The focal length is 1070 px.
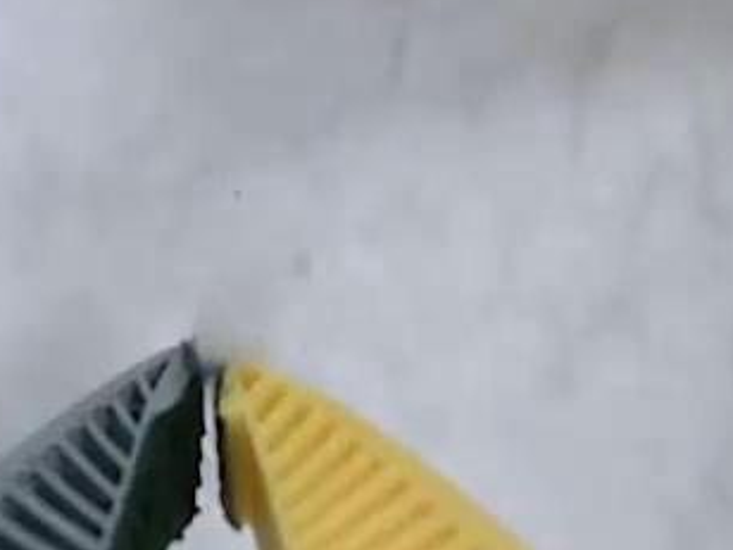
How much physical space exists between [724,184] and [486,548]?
0.351 feet

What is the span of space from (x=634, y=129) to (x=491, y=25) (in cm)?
3.3

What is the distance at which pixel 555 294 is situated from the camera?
0.18 meters

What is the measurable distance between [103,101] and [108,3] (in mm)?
23

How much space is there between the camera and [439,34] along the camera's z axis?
0.20 meters

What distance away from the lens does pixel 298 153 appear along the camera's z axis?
19.9 centimetres

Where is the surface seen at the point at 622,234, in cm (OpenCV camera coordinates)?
(4.3, -0.7, 18.5)

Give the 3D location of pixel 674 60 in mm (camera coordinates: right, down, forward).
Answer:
(55, -38, 194)

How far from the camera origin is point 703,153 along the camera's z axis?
18.8 centimetres

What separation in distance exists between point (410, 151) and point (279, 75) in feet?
0.10

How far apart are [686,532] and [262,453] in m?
0.08

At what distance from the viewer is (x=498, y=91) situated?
0.647ft

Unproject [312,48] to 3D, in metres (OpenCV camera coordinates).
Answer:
(-0.010, -0.044, 0.205)

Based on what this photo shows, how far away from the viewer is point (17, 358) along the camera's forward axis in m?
0.19

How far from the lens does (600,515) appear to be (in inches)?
6.58

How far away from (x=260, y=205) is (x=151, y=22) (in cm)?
4.9

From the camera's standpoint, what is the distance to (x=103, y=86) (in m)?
0.21

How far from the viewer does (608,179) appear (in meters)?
0.19
